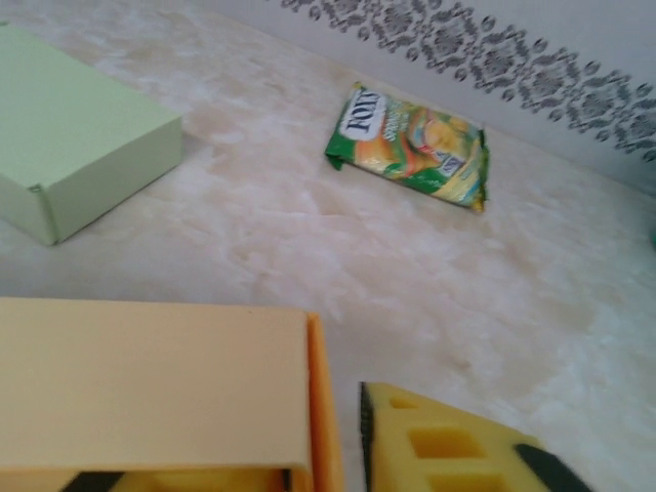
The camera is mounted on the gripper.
the green box seen at (x=73, y=145) camera depth - 22.1 centimetres
the point at (x=567, y=293) depth value - 32.2 centimetres
distance camera to the point at (x=400, y=324) - 25.6 centimetres
distance from camera to the point at (x=623, y=260) - 37.7 centimetres
proximity winner the point at (x=403, y=385) vs the point at (x=180, y=40) - the point at (x=403, y=385)
